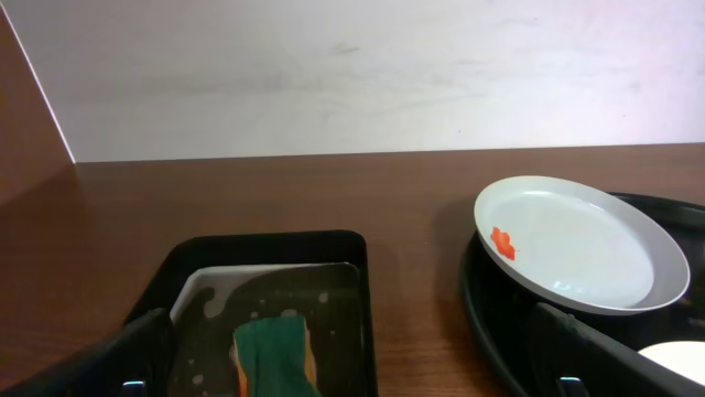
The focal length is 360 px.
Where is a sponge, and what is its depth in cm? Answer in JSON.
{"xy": [275, 362], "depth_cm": 24.8}
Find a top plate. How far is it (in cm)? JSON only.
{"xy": [584, 249], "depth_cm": 36.1}
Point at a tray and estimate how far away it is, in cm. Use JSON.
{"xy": [498, 302], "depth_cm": 30.8}
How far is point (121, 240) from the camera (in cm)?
44.0
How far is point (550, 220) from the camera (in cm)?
39.5
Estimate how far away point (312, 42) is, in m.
0.550
